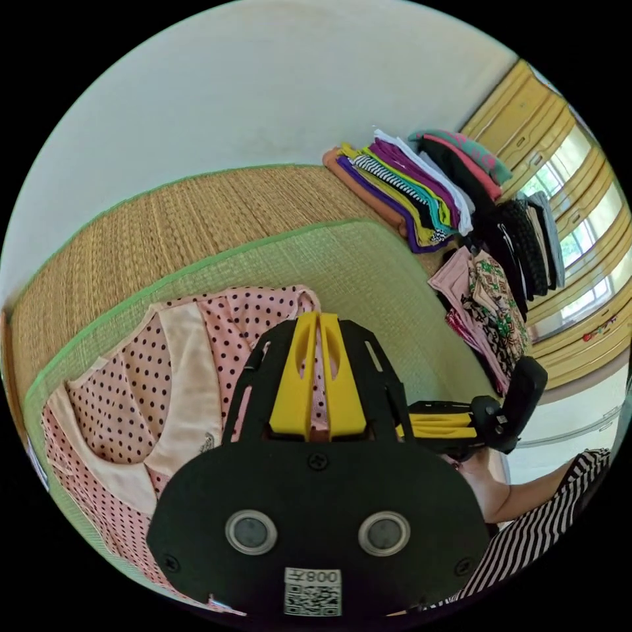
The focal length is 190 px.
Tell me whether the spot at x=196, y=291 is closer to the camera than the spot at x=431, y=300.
Yes.
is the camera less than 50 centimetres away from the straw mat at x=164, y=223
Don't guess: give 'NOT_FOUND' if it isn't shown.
Yes.
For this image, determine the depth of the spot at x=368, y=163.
43.1 centimetres.
